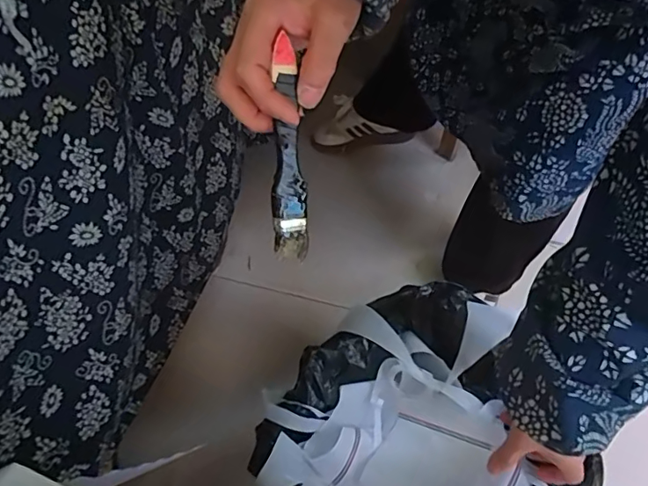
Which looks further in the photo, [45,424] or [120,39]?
[45,424]

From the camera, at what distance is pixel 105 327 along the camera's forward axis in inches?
24.29

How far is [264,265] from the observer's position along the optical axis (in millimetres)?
1097

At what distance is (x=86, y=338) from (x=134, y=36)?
0.339 m

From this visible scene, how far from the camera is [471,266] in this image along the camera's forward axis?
82.6 cm

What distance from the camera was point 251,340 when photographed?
1.075m

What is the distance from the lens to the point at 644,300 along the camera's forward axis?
32.7 cm

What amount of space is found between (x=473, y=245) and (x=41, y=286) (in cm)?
59.6

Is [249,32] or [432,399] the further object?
[432,399]

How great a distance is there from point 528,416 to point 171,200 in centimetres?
55.7

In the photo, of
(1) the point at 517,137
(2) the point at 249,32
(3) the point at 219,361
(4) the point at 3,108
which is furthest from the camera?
(3) the point at 219,361

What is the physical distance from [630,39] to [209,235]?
664 mm

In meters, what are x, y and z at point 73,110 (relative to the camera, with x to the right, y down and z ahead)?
(-0.233, -0.124, 0.500)

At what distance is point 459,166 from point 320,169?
12.48 inches

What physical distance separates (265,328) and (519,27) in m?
0.739

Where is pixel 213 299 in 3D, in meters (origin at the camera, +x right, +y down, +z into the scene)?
(-0.219, 0.113, 1.049)

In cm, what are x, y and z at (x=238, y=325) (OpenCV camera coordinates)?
(-17.2, 17.0, 106.8)

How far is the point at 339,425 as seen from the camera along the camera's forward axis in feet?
1.863

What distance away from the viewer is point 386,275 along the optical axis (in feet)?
3.603

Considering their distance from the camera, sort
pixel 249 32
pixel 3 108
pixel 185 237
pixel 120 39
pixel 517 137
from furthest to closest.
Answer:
pixel 185 237 → pixel 517 137 → pixel 120 39 → pixel 3 108 → pixel 249 32

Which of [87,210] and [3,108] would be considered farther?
[87,210]

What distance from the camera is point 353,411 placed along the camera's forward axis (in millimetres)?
578

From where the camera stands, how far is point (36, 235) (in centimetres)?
51.3
